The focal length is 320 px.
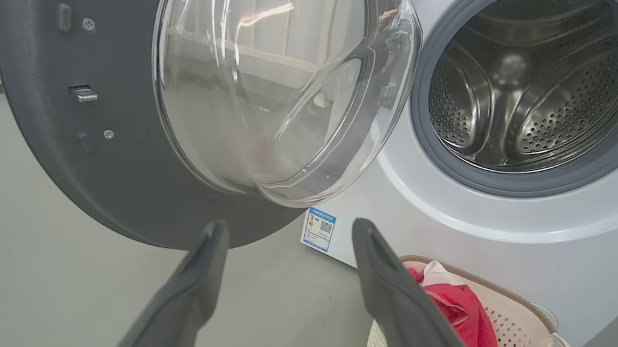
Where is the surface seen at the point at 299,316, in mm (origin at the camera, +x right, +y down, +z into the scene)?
(-20, 311, 655)

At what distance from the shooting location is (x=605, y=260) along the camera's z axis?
522 millimetres

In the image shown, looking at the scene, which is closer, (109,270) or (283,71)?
(283,71)

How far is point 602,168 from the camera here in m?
0.497

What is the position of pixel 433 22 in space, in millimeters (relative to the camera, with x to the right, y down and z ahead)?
(201, -245, 536)

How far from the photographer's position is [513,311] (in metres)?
0.600

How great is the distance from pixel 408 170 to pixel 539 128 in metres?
0.446

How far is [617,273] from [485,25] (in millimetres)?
610

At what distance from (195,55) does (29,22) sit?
0.368ft

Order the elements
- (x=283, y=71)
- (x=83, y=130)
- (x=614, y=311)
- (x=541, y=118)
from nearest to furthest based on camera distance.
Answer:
1. (x=83, y=130)
2. (x=283, y=71)
3. (x=614, y=311)
4. (x=541, y=118)

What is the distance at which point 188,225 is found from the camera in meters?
0.359

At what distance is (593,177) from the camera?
0.506 metres

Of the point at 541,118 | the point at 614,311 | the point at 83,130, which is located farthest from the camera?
the point at 541,118

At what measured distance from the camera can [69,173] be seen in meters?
0.246

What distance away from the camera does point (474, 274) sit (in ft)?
2.077

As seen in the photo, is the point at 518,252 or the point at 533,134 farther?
the point at 533,134

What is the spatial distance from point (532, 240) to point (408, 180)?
24.0 centimetres

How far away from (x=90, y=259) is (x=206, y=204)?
0.523m

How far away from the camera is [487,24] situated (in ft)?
2.635

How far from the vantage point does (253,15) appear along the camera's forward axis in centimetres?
28.6

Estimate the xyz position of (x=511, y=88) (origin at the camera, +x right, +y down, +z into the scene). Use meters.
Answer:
(0.527, -0.221, 0.852)

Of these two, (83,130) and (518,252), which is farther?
(518,252)

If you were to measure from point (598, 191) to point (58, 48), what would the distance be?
715 millimetres
